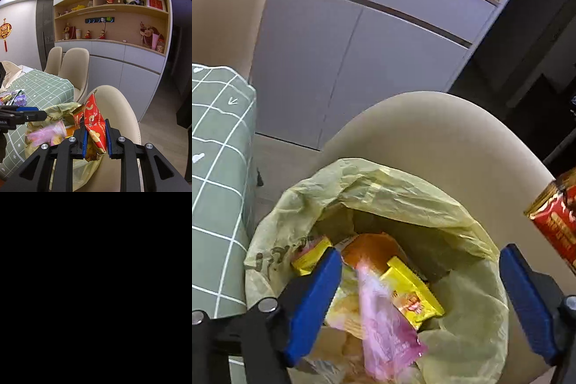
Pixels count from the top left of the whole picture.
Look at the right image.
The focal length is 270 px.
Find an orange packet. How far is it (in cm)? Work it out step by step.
Pixel: (369, 246)
Endpoints: (360, 234), (383, 273)
Span in pixels = √((383 − 360)² + (273 − 234)²) = 45 px
True span ≈ 4.6 cm
Distance from the camera = focal length × true span ÷ span in pixels = 270 × 4.6 ÷ 45 = 27.6 cm
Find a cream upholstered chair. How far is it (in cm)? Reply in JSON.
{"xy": [457, 133], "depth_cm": 28.2}
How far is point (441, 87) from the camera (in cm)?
103.3
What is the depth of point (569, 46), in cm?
216.6
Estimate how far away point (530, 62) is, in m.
2.391
